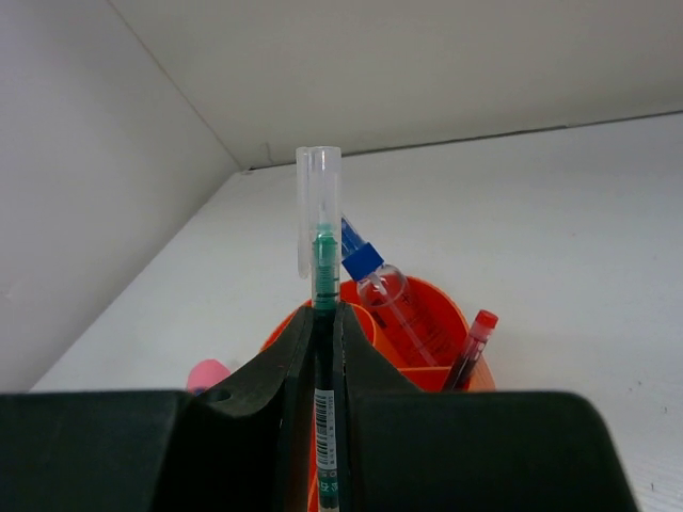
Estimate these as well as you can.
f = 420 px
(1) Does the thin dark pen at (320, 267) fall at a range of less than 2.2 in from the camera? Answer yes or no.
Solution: no
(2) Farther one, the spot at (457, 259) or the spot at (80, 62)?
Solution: the spot at (80, 62)
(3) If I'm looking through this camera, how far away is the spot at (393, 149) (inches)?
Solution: 25.5 in
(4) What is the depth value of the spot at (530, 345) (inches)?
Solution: 11.6 in
